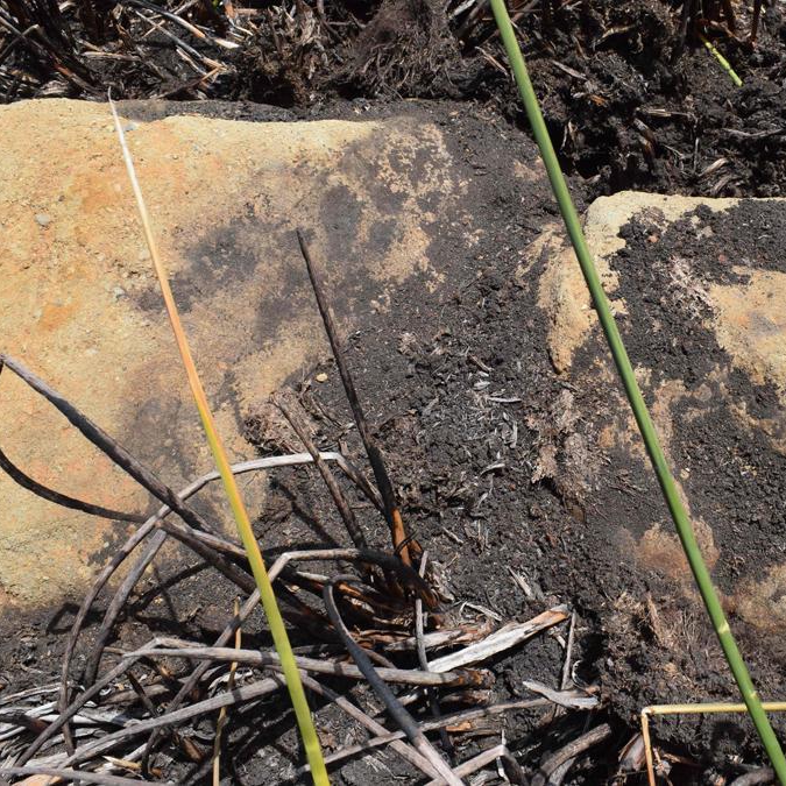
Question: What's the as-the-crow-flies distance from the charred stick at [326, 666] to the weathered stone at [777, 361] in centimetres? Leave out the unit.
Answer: 17.9

